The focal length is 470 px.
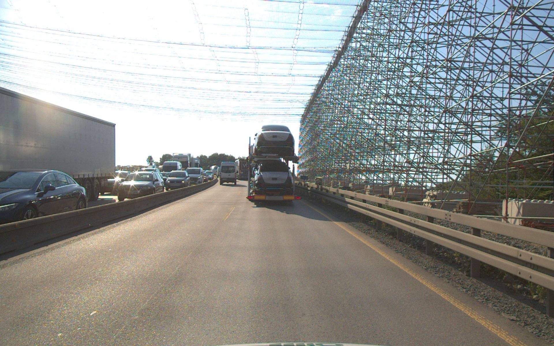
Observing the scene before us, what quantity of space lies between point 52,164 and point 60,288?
46.0ft

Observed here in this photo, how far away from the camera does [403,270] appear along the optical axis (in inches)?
296

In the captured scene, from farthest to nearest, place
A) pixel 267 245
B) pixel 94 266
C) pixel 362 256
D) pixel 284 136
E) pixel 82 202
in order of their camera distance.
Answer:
pixel 284 136 → pixel 82 202 → pixel 267 245 → pixel 362 256 → pixel 94 266

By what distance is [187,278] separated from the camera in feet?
22.1

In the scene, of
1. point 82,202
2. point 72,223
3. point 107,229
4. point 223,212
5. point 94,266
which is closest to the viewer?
point 94,266

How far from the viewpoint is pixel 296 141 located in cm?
2151

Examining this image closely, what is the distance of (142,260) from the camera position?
26.4ft

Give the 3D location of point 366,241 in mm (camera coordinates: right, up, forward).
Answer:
(1930, -1558, 10634)

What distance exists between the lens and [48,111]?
59.6ft

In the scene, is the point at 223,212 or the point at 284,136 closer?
the point at 223,212

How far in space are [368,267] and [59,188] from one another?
8.27 m

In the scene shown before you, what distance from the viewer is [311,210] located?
19.4m

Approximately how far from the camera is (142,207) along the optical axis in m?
18.1

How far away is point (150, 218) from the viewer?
15299mm

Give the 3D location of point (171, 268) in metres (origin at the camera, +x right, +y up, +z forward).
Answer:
(-1.75, -1.48, 7.42)

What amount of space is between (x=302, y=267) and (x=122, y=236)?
5363mm

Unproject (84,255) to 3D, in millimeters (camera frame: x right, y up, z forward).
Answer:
(-3574, -1473, 8445)

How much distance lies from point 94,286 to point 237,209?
13.4 m

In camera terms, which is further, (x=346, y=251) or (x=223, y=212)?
(x=223, y=212)

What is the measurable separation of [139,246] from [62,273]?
2608 millimetres

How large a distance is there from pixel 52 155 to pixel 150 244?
10.9 metres

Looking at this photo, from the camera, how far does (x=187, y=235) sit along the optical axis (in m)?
11.2

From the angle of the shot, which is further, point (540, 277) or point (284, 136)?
point (284, 136)
